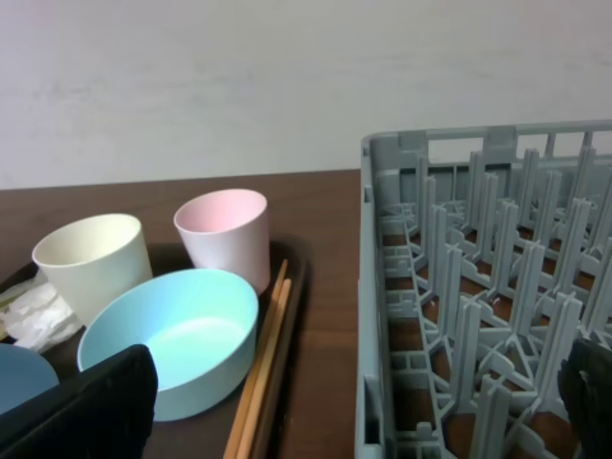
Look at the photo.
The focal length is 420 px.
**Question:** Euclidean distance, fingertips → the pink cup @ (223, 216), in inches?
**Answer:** That's about 12.1 inches.

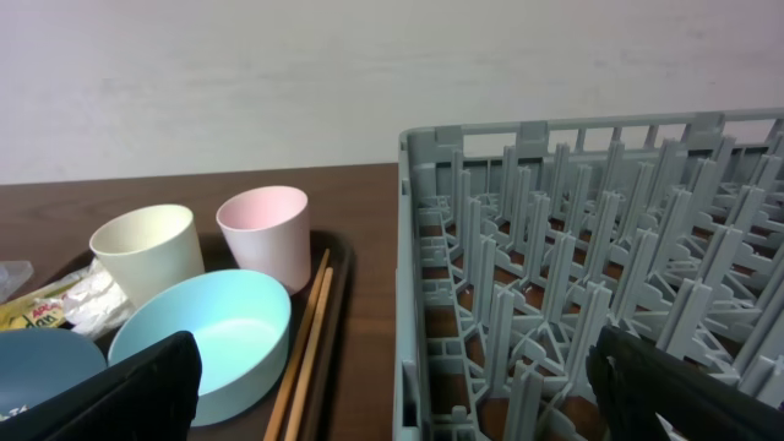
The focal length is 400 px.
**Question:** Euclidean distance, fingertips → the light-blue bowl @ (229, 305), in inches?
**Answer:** That's about 10.9 inches.

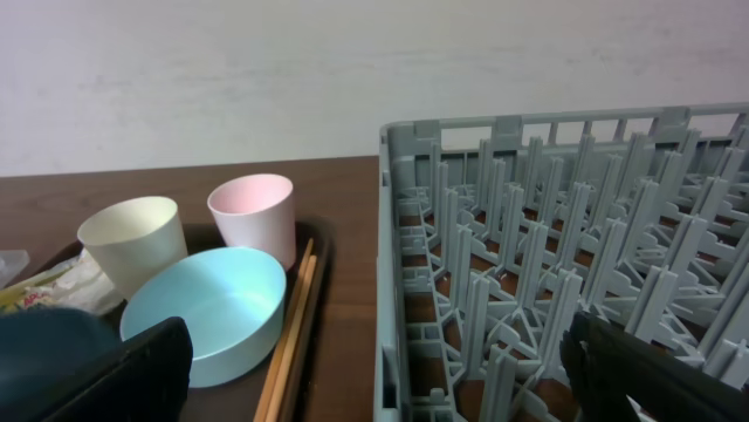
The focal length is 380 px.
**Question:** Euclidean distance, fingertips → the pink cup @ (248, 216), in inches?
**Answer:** That's about 9.7 inches.

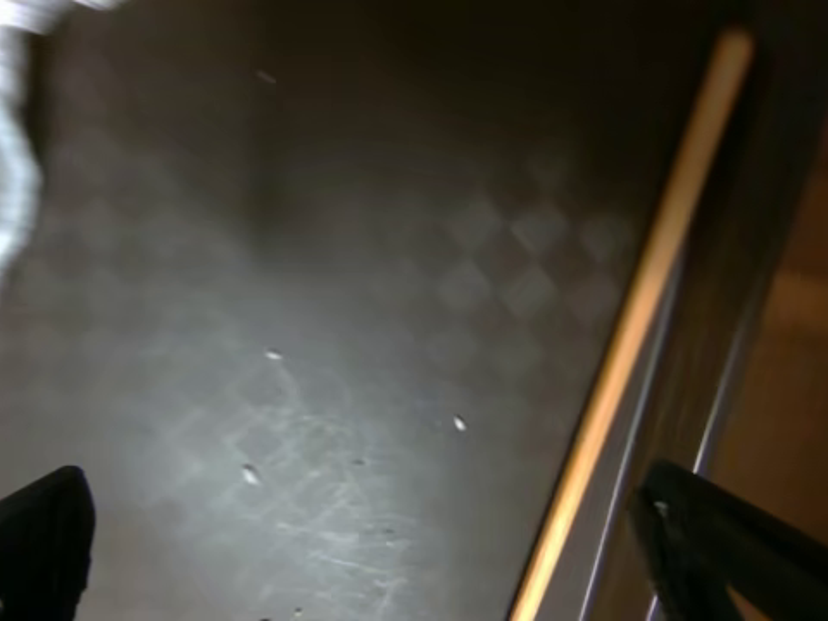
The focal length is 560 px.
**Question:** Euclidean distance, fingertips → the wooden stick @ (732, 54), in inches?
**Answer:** That's about 5.4 inches.

